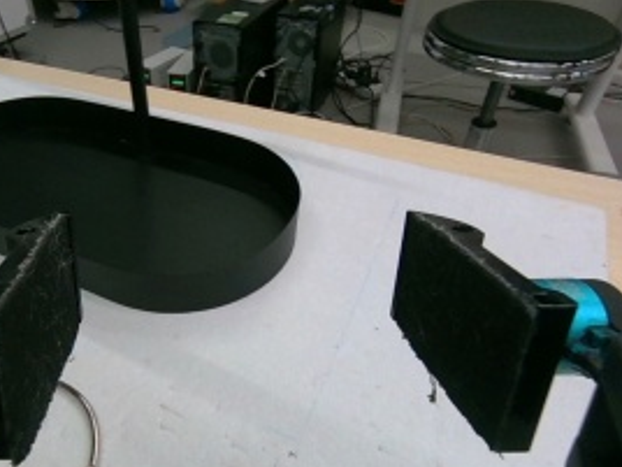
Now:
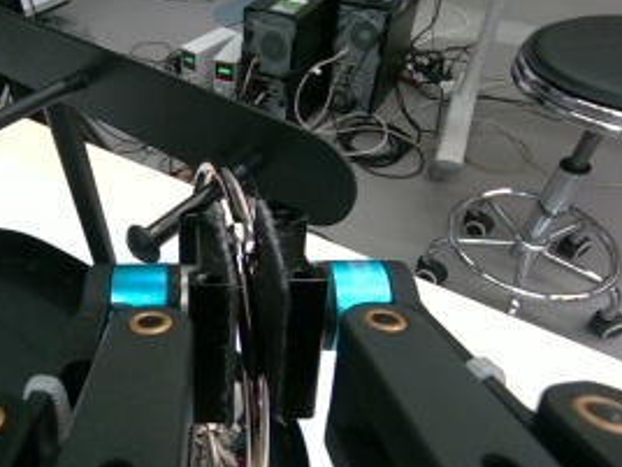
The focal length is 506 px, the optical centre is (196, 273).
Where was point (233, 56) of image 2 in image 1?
[185, 69]
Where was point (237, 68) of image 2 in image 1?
[190, 78]
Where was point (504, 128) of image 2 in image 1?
[428, 120]
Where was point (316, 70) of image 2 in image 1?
[261, 74]
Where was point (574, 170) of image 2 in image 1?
[483, 125]
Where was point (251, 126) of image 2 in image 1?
moved
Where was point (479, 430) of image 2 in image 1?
on the gripper
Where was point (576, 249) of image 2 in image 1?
hidden
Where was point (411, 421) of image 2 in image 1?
on the gripper
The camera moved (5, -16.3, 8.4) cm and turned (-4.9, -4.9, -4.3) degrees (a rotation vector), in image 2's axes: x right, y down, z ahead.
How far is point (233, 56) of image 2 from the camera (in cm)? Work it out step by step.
Match in image 1: (185, 69)
Lens distortion: small
Corrected for the turn = (185, 69) rotated by (4.9, 4.9, 4.3) degrees = (246, 17)
Parallax in y = 17 − 56 = -39 px
Pixels from centre = 17 − 273 = -256 px
Depth = (focal length × move down − pixels from centre × move ahead) / parallax = (506 × (-16.3) − (-256) × 8.4) / (-39) = (-8247.8 − (-2150.4)) / (-39) = -6097.4 / (-39) = 156.3 cm
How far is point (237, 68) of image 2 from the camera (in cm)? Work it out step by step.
Match in image 1: (190, 78)
Lens distortion: small
Corrected for the turn = (190, 78) rotated by (4.9, 4.9, 4.3) degrees = (251, 27)
Parallax in y = 27 − 68 = -41 px
Pixels from centre = 27 − 273 = -246 px
Depth = (focal length × move down − pixels from centre × move ahead) / parallax = (506 × (-16.3) − (-246) × 8.4) / (-41) = (-8247.8 − (-2066.4)) / (-41) = -6181.4 / (-41) = 150.8 cm
